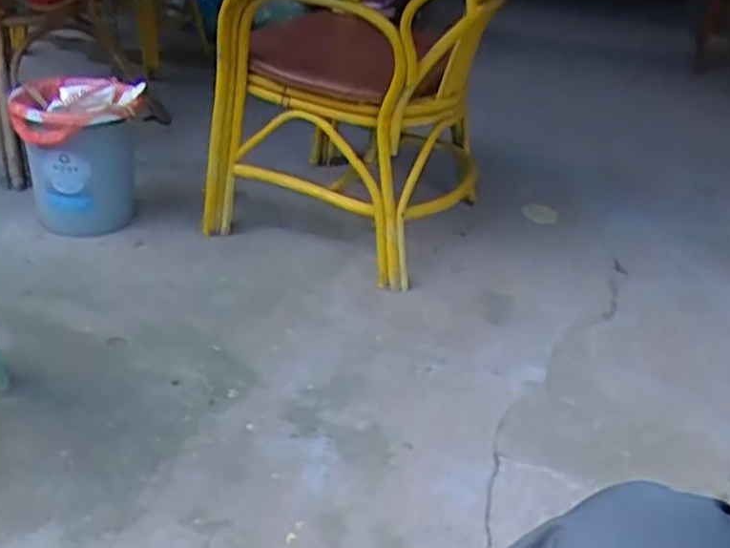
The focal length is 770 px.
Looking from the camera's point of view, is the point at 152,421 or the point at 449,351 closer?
the point at 152,421

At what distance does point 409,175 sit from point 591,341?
3.271ft

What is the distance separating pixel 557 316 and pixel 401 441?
477 mm

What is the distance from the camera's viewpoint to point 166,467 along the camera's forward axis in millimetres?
1076

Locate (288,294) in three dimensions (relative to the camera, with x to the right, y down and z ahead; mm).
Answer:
(-161, 43, 1613)

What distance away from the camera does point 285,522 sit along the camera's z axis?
99.6 centimetres

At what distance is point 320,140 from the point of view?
211.1cm

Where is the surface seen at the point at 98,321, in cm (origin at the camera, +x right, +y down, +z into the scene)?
(-49.8, 8.8, 142.6)

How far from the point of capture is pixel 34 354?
4.422ft

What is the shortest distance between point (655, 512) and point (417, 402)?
851 millimetres

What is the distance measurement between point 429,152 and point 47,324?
1.186m

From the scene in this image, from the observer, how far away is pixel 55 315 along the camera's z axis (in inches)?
55.72

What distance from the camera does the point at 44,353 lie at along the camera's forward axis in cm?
134.6

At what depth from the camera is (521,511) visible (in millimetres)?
1082

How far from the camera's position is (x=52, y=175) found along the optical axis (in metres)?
1.636

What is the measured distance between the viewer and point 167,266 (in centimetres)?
168.3

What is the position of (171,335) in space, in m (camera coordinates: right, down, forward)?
(-0.350, 0.111, 1.381)

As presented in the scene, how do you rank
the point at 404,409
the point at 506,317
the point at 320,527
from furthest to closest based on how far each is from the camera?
the point at 506,317
the point at 404,409
the point at 320,527

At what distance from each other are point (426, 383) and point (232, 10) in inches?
31.61

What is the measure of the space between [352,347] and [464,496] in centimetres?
39.3

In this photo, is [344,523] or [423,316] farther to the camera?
[423,316]

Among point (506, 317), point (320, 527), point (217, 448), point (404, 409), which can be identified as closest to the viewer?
point (320, 527)

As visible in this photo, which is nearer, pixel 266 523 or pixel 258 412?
pixel 266 523
